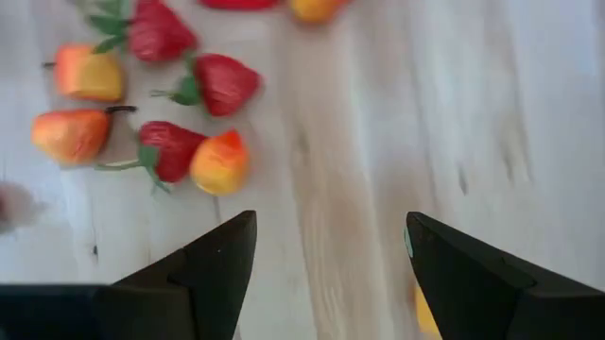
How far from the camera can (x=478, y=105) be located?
0.168 m

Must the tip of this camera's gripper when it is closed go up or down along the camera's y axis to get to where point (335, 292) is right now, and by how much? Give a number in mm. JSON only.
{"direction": "down", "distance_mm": 51}

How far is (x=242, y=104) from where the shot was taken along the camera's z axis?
0.516 ft

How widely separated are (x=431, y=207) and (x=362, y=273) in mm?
54

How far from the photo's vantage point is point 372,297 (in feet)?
0.568

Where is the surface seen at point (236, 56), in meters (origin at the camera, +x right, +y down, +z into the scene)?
(-0.037, -0.065, 0.173)

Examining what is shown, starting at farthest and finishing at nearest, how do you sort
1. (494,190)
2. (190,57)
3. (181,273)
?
(494,190), (190,57), (181,273)

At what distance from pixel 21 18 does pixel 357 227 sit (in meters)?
0.228

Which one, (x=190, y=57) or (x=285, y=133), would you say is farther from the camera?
(x=285, y=133)

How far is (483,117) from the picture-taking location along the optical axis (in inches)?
6.64

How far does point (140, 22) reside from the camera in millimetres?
148

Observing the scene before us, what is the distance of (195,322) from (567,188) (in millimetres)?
200

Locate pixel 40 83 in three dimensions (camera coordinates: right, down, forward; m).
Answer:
(-0.153, -0.051, 0.177)

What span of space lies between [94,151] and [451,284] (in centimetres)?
18.0

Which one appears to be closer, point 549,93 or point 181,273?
point 181,273

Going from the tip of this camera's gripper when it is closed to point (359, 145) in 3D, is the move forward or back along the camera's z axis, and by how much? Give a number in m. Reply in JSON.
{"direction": "forward", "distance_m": 0.062}

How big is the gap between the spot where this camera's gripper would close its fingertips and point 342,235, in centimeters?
6.7

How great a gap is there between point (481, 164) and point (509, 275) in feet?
0.406

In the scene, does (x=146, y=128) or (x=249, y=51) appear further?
(x=249, y=51)

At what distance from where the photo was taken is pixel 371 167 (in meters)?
0.171

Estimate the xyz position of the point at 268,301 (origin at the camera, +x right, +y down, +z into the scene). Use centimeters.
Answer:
(-1.9, 7.5, 17.5)

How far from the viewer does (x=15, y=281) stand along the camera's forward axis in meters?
0.180

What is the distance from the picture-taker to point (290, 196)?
17.3 cm

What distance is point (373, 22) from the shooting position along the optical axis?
0.556 ft

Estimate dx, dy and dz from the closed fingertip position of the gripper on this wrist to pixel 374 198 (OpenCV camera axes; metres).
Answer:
(0.030, -0.003, 0.063)

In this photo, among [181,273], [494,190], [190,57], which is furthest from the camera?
[494,190]

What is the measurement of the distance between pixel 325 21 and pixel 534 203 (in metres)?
0.154
